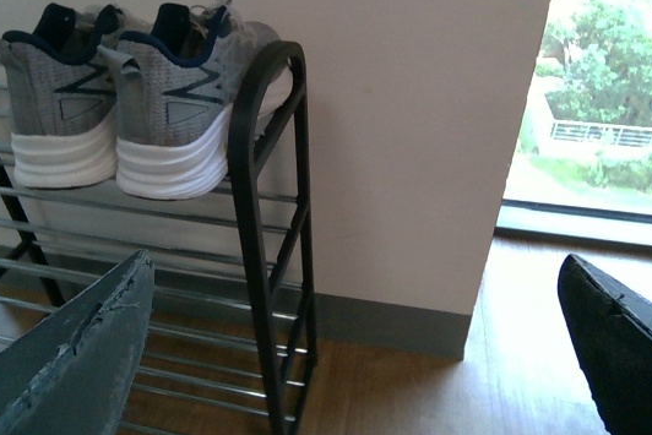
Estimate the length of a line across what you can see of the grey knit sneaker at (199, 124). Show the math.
Real size: about 13.6 cm
Edges: (183, 6), (208, 190)
Size in the image = sqrt((208 - 183)^2 + (190 - 6)^2) = 186 px
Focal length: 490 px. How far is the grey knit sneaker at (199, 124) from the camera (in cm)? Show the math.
Depth = focal length * real size / size in the image = 490 * 13.6 / 186 = 35.8 cm
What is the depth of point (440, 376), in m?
0.795
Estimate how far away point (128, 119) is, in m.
0.344
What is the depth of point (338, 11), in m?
0.528
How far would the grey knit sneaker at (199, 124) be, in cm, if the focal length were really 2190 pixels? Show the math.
Depth = focal length * real size / size in the image = 2190 * 13.6 / 186 = 160.1 cm
